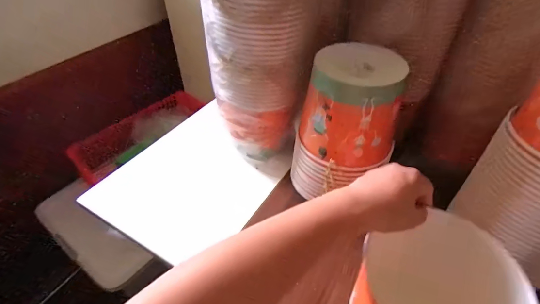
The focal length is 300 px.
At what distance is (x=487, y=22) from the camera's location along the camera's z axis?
0.429 meters

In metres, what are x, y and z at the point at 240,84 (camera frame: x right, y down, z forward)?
(-0.050, -0.112, 0.502)

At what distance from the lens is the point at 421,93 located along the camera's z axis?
0.507 metres

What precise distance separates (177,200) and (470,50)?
65.3 cm

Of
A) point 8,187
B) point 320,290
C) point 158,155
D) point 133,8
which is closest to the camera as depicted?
point 320,290

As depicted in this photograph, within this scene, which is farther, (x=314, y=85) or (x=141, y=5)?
(x=141, y=5)

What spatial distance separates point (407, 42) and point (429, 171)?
0.222 meters

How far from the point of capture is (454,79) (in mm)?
479

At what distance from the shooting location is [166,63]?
1150 millimetres

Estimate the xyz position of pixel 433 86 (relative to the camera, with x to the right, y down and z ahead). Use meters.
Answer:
(0.269, -0.107, 0.497)

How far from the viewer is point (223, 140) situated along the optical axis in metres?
0.793

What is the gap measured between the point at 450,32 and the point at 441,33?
0.45 inches

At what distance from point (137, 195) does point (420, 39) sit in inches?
24.14

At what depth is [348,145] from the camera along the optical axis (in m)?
0.440

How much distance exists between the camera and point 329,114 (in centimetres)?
42.8

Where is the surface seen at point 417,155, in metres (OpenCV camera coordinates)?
(0.260, 0.006, 0.533)

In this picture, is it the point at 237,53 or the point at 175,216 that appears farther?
the point at 175,216

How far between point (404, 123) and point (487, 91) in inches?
4.99

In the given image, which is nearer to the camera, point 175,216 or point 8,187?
point 8,187

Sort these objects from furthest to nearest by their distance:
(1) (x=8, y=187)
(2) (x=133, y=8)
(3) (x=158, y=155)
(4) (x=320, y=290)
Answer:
1. (2) (x=133, y=8)
2. (3) (x=158, y=155)
3. (1) (x=8, y=187)
4. (4) (x=320, y=290)

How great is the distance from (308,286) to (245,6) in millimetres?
407

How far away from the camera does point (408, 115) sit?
0.527 meters

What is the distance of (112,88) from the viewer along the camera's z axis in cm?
92.7
